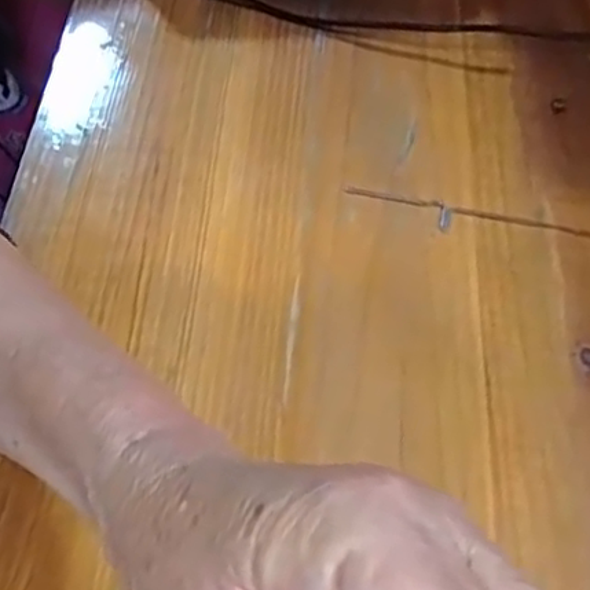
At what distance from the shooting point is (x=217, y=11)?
1.473ft

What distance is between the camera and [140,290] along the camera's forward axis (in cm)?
35.6

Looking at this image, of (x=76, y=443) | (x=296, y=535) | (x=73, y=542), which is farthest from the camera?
(x=73, y=542)

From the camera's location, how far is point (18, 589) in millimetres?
286

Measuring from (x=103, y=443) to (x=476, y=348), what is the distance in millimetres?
197

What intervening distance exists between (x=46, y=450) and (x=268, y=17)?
0.305 m

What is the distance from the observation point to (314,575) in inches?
6.17

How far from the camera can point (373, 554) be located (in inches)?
6.05

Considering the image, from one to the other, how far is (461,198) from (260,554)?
26.8cm

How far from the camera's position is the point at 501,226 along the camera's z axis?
391 millimetres

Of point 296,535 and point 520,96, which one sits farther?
point 520,96

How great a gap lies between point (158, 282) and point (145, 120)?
9.9 cm

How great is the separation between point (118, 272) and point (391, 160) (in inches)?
5.80

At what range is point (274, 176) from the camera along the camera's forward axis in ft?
1.278

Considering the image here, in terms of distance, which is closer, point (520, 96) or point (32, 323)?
point (32, 323)

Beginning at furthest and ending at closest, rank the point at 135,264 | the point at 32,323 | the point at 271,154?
1. the point at 271,154
2. the point at 135,264
3. the point at 32,323

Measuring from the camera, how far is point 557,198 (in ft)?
1.324

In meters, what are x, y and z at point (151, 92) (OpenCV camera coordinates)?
(-0.076, -0.108, 0.417)

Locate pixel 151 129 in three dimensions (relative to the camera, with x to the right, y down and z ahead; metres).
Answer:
(-0.074, -0.085, 0.403)

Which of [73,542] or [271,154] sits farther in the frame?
[271,154]

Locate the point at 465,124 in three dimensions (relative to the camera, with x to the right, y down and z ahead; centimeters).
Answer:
(9.0, -9.1, 42.5)

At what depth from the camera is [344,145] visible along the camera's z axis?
399 millimetres

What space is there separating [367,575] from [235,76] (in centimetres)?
32.3
